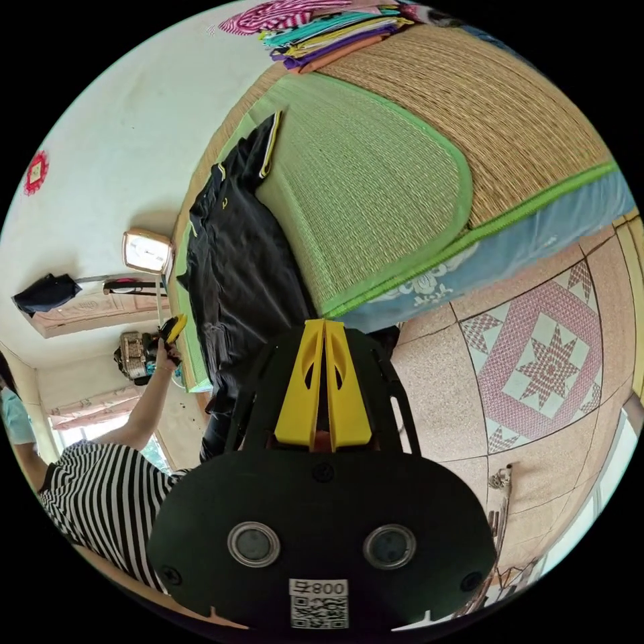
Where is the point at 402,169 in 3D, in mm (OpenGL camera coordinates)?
(116, 221, -195)

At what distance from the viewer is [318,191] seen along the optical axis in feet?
0.942

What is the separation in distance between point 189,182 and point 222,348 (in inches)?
48.09

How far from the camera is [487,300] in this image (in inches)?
23.54

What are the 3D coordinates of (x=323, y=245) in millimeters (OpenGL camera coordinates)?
(5, 133, -293)

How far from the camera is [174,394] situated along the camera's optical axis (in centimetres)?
306.8

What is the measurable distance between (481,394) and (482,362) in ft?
0.513

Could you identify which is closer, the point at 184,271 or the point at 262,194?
the point at 262,194

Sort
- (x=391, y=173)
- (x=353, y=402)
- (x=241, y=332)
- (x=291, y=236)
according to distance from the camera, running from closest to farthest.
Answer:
(x=353, y=402)
(x=391, y=173)
(x=291, y=236)
(x=241, y=332)

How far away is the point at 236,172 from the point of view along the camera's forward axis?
430 millimetres

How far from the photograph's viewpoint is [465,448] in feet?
2.298

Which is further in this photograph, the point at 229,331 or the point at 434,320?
the point at 434,320

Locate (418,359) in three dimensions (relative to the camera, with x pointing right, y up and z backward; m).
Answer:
(0.477, -0.160, -0.836)

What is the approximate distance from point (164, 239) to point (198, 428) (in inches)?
149.75

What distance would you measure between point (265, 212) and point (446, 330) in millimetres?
825

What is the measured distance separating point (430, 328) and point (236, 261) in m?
0.820

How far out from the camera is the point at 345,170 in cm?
25.1

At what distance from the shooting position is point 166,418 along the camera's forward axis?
9.072 feet

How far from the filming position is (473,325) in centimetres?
65.0

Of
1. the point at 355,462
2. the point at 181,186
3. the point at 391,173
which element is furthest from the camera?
the point at 181,186

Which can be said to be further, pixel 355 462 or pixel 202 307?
pixel 202 307

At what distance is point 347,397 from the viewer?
0.240ft

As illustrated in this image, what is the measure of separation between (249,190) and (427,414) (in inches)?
46.92
